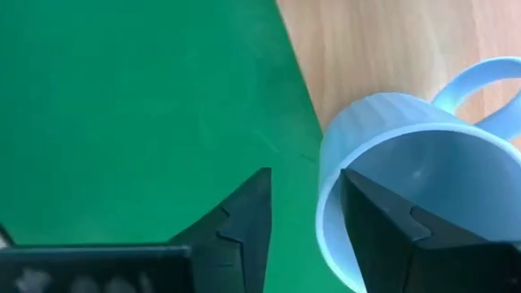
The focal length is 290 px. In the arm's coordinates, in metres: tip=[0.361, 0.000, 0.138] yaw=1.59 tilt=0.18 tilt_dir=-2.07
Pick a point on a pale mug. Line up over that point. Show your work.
Pale mug: at (447, 161)
Going straight down, the gripper lands at: (317, 165)
Offset right in the picture ≈ 0.074 m
Offset up in the picture ≈ -0.015 m
Picture right, in the arm's axes = (cos(yaw), sin(yaw)) = (cos(1.59), sin(1.59)) = (-0.019, 1.000)
Picture up, in the arm's axes = (-sin(yaw), cos(yaw)) = (-1.000, -0.019)
Move = offset right * picture right + offset up * picture up = 0.074 * (-0.019, 1.000) + (-0.015) * (-1.000, -0.019) = (0.014, 0.074) m
New position = tip + move = (0.361, 0.000) + (0.014, 0.074) = (0.375, 0.074) m
Distance to move = sqrt(0.014^2 + 0.074^2) = 0.075 m
Already lined up (within 0.02 m)? 0.075 >= 0.02, so no
